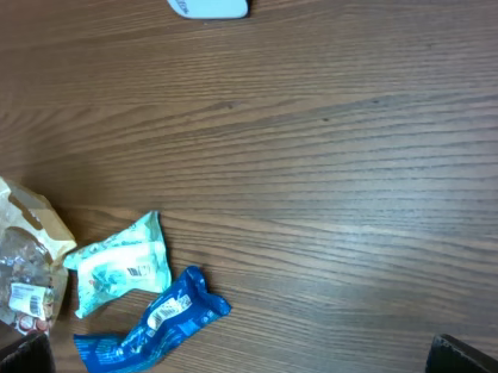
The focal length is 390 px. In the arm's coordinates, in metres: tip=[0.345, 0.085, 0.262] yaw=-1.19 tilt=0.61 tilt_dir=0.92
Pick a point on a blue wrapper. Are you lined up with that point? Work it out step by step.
Blue wrapper: at (186, 309)
Spot straight below the gripper: (341, 275)
Offset right in the picture ≈ -0.142 m
Offset up in the picture ≈ -0.035 m
Picture right, in the arm's axes = (cos(yaw), sin(yaw)) = (cos(-1.19), sin(-1.19)) = (0.372, -0.928)
Picture up, in the arm's axes = (-sin(yaw), cos(yaw)) = (0.928, 0.372)
Move = offset right × picture right + offset up × picture up = -0.142 × (0.372, -0.928) + (-0.035) × (0.928, 0.372) = (-0.085, 0.119) m
New position = tip + move = (0.345, 0.085) + (-0.085, 0.119) = (0.260, 0.204) m
Distance to move = √((-0.085)² + 0.119²) = 0.146 m
Lined up (within 0.02 m)? 0.146 ≥ 0.02, so no
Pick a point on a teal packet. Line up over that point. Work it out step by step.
Teal packet: at (119, 263)
Spot straight below the gripper: (341, 275)
Offset right in the picture ≈ -0.216 m
Offset up in the picture ≈ 0.007 m
Picture right, in the arm's axes = (cos(yaw), sin(yaw)) = (cos(-1.19), sin(-1.19)) = (0.372, -0.928)
Picture up, in the arm's axes = (-sin(yaw), cos(yaw)) = (0.928, 0.372)
Move = offset right × picture right + offset up × picture up = -0.216 × (0.372, -0.928) + 0.007 × (0.928, 0.372) = (-0.074, 0.203) m
New position = tip + move = (0.345, 0.085) + (-0.074, 0.203) = (0.271, 0.288) m
Distance to move = √((-0.074)² + 0.203²) = 0.216 m
Lined up before the move (within 0.02 m)? 0.216 ≥ 0.02, so no
